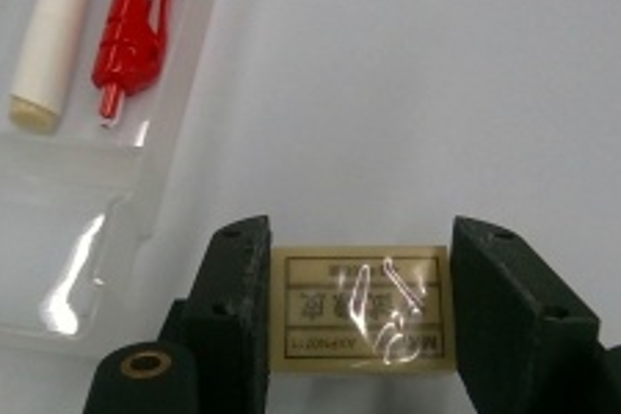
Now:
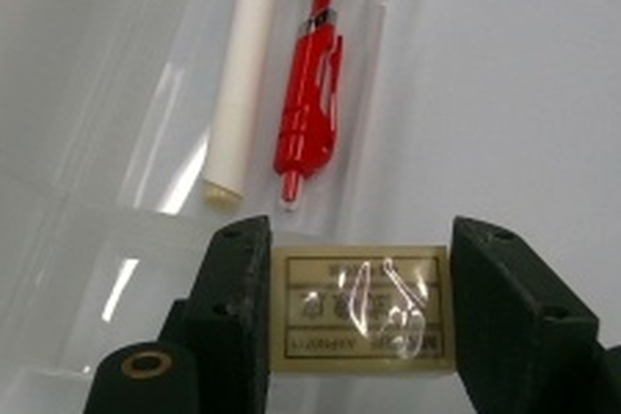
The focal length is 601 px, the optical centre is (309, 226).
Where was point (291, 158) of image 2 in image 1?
[110, 70]
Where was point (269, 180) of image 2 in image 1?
[87, 96]
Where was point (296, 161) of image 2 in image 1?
[117, 73]
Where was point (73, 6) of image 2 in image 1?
out of view
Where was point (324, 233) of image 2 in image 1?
[147, 151]
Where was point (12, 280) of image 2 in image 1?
out of view
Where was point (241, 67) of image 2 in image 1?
out of view
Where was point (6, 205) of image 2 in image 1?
out of view
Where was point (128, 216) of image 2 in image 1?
out of view
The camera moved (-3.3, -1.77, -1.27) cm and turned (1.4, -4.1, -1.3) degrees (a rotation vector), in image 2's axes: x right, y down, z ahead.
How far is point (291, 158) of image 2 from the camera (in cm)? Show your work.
In image 1: (110, 70)
Lens distortion: small
With the camera's turn undone = (110, 70) rotated by (-1.4, 4.1, 1.3) degrees = (161, 85)
Shift in x = 161 − 291 = -130 px
Pixels from centre = 161 − 309 = -148 px
Depth = (focal length × move right − pixels from centre × move ahead) ÷ shift = (601 × (-3.3) − (-148) × (-1.27)) ÷ (-130) = (-1983.3 − 187.96) ÷ (-130) = -2171.26 ÷ (-130) = 16.7 cm
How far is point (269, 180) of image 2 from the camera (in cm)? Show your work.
In image 1: (87, 96)
Lens distortion: small
With the camera's turn undone = (87, 96) rotated by (-1.4, 4.1, 1.3) degrees = (138, 110)
Shift in x = 138 − 269 = -131 px
Pixels from centre = 138 − 309 = -171 px
Depth = (focal length × move right − pixels from centre × move ahead) ÷ shift = (601 × (-3.3) − (-171) × (-1.27)) ÷ (-131) = (-1983.3 − 217.17) ÷ (-131) = -2200.47 ÷ (-131) = 16.8 cm
